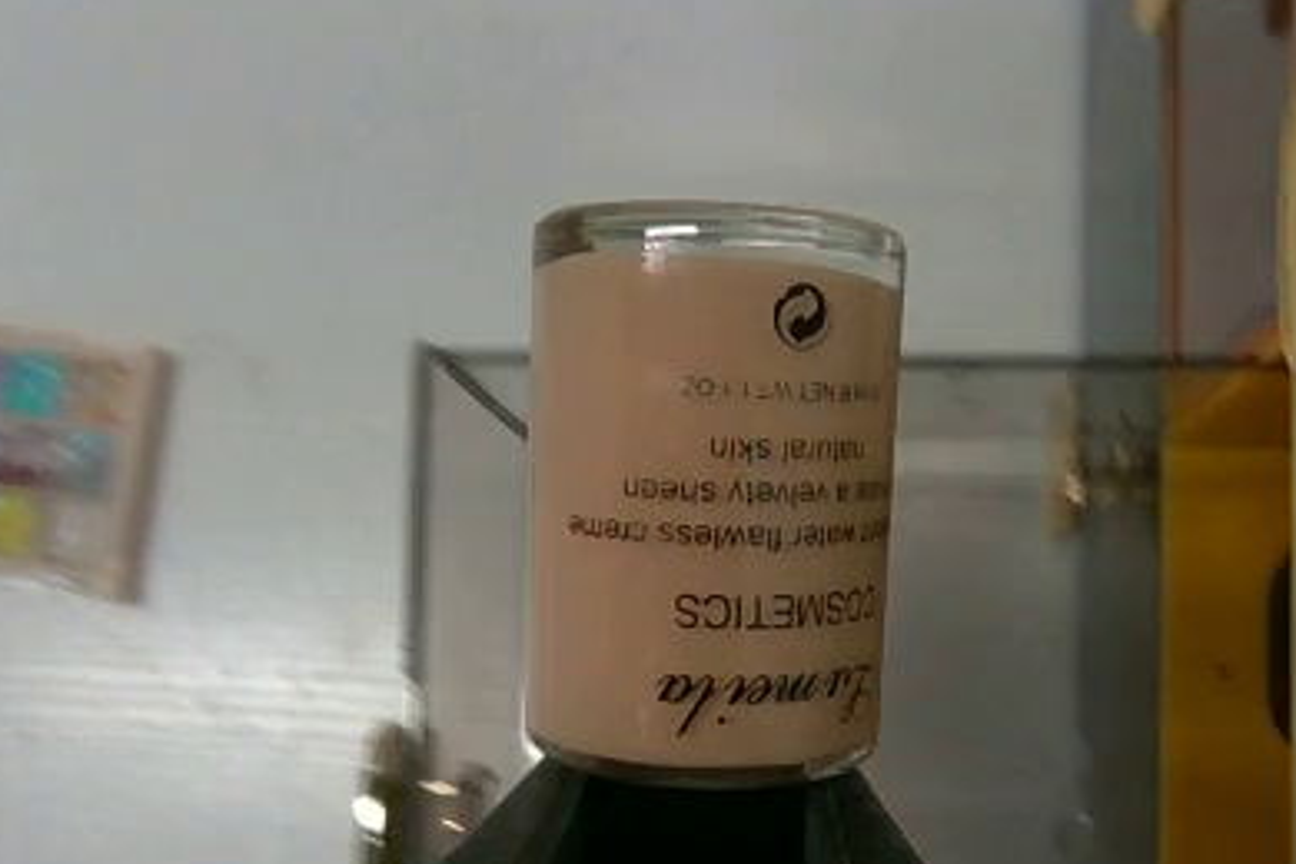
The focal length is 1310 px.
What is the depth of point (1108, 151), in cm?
34.6
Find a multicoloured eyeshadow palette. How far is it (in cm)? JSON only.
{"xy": [24, 470], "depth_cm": 34.9}
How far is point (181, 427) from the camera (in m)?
0.351
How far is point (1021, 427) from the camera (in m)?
0.344
